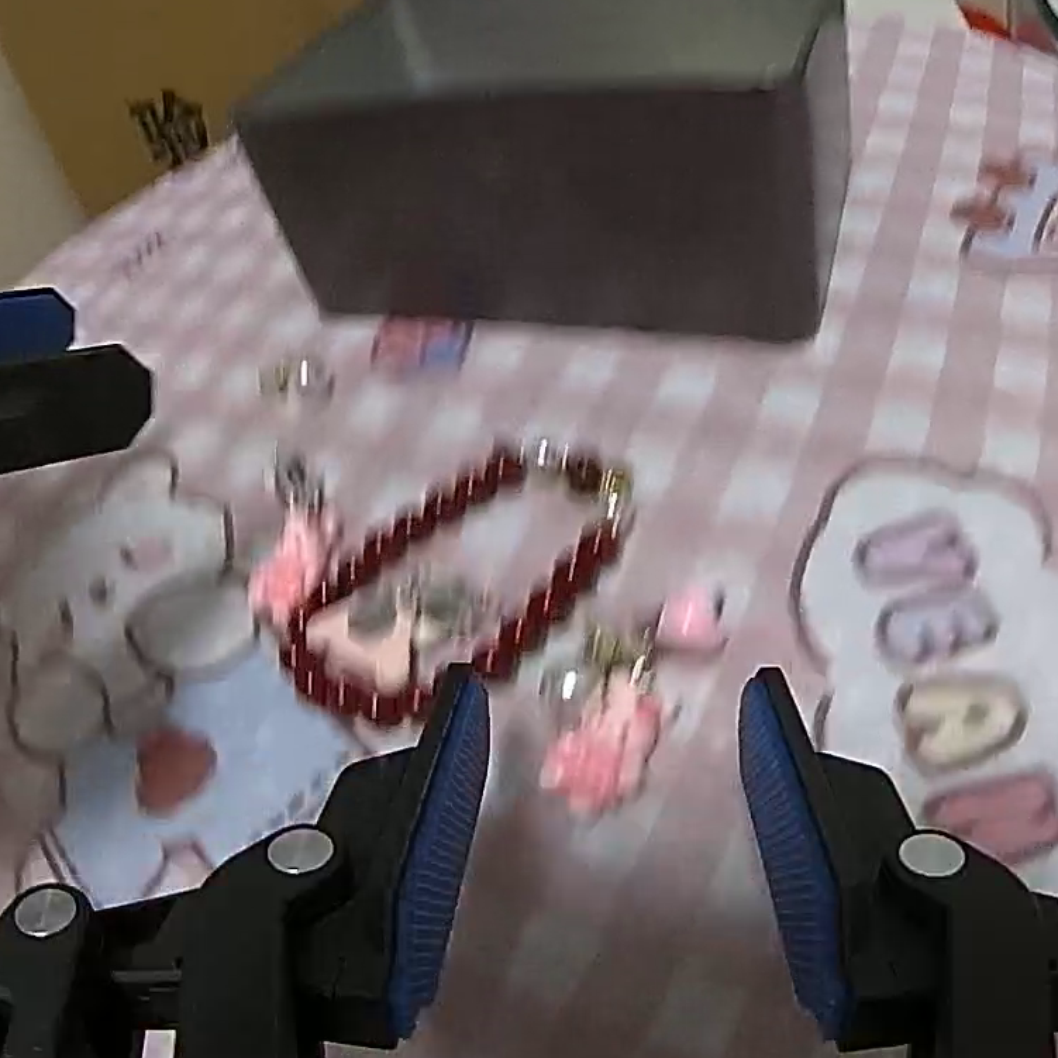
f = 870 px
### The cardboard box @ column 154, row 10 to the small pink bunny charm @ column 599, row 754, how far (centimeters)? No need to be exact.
~88 cm.

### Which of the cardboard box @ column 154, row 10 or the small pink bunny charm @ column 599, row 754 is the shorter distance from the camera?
The small pink bunny charm.

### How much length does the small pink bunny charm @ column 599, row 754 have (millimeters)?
~23 mm.

